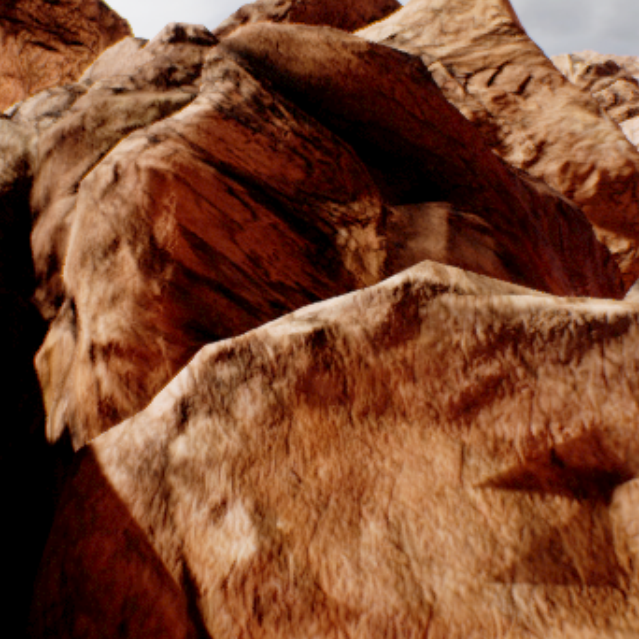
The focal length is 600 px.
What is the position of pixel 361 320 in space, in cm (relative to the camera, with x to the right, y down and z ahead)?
(34, -2, 512)

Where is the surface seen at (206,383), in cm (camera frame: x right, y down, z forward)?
(-98, 52, 510)

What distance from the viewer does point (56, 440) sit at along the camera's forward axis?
25.8 ft

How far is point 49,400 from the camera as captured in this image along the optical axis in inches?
349

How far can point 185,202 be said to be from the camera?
7785 millimetres

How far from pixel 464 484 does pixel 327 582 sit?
4.10ft

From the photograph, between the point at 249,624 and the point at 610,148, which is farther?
the point at 610,148

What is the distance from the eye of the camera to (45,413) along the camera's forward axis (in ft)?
29.1

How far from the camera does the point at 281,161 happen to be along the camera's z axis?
997 centimetres

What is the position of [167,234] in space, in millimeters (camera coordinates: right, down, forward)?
(-1988, -1120, 7532)

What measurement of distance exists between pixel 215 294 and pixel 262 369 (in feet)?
9.25

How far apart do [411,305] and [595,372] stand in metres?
1.41

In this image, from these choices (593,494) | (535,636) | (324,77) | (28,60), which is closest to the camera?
(535,636)

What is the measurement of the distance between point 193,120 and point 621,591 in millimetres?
8052

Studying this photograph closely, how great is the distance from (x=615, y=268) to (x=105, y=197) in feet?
49.5

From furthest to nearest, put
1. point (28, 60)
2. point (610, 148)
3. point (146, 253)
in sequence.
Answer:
1. point (610, 148)
2. point (28, 60)
3. point (146, 253)

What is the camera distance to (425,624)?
14.1ft

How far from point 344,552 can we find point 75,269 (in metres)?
5.65

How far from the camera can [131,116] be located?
11.3m

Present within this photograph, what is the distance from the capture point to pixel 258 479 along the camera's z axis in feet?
15.5

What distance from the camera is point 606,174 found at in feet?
113

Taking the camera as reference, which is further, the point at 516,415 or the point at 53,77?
the point at 53,77

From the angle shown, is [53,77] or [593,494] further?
[53,77]
